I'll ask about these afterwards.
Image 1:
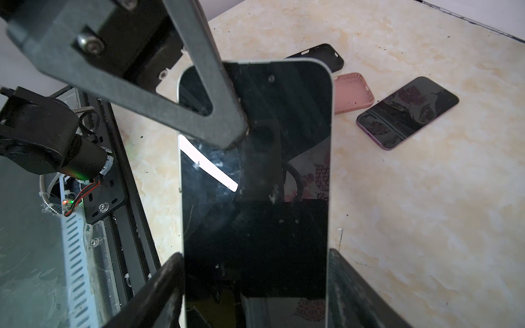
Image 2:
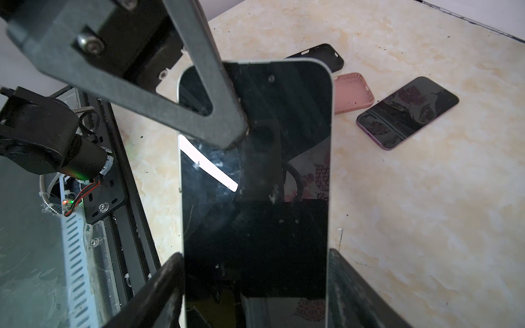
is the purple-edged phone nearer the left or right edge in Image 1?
Right
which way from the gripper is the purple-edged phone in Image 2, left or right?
Right
